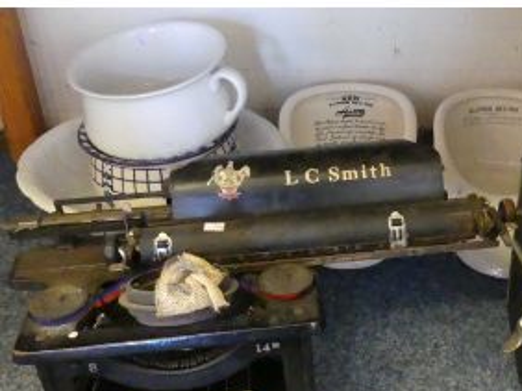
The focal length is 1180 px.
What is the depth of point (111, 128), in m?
1.521
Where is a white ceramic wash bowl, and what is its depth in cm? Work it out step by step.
Location: (73, 163)
Opposite edges: (15, 175), (276, 130)
Apparent size = √((276 - 15)² + (175 - 130)²) = 265 px
Actual size ≈ 37.1 cm
Depth = focal length × actual size / apparent size = 1180 × 37.1 / 265 = 165.2 cm
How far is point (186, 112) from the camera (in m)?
1.522
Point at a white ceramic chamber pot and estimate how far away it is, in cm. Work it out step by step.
Location: (158, 89)
Opposite edges: (82, 99), (245, 82)
Apparent size = √((245 - 82)² + (99 - 82)²) = 164 px
Actual size ≈ 21.7 cm
Depth = focal length × actual size / apparent size = 1180 × 21.7 / 164 = 156.1 cm
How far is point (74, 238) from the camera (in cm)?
132.1
